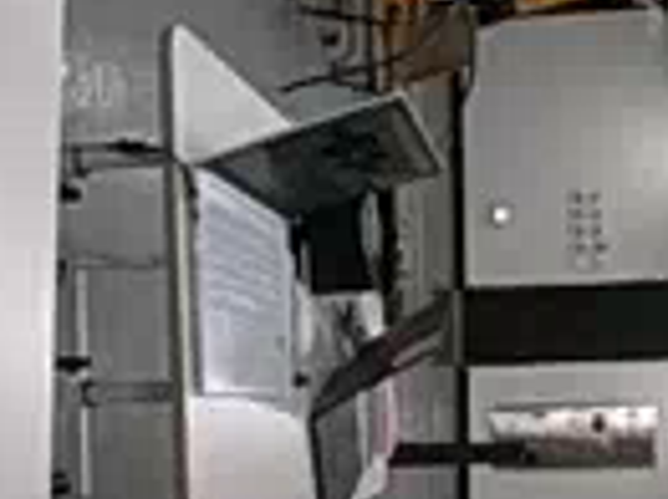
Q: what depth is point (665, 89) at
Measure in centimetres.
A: That's 781 cm.
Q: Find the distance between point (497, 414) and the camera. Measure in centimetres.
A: 787 cm or so.
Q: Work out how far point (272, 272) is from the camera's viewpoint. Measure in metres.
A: I'd say 1.43 m.
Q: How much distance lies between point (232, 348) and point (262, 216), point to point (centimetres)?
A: Close to 22 cm.
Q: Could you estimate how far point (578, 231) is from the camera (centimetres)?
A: The camera is 781 cm from point (578, 231).
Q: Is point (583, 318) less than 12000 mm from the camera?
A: yes
